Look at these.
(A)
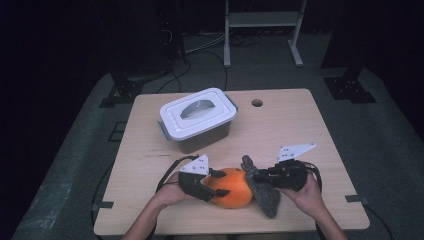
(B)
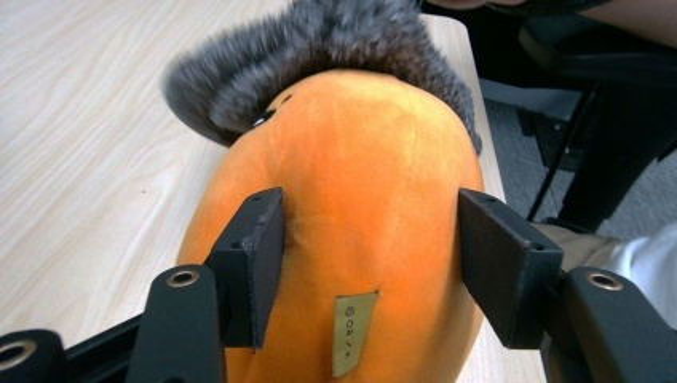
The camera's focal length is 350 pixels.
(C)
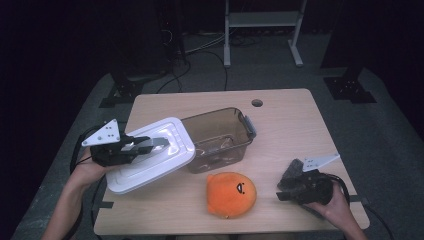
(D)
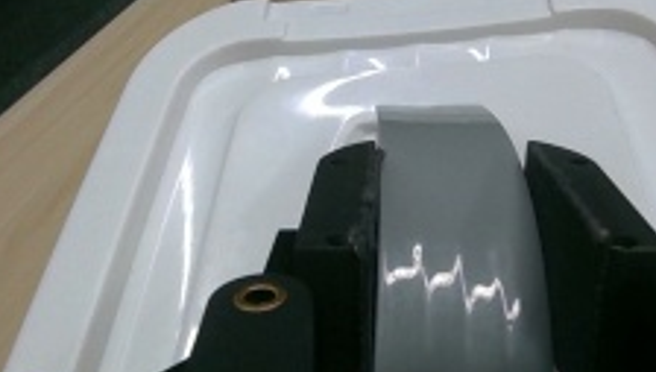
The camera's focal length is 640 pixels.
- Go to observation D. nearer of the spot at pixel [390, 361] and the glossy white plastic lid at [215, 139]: The spot at pixel [390, 361]
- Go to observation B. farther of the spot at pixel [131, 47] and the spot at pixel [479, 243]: The spot at pixel [131, 47]
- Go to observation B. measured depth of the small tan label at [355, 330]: 2.9 inches
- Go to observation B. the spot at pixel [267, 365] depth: 3.0 inches
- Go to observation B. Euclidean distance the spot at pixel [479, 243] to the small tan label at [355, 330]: 1.4 inches
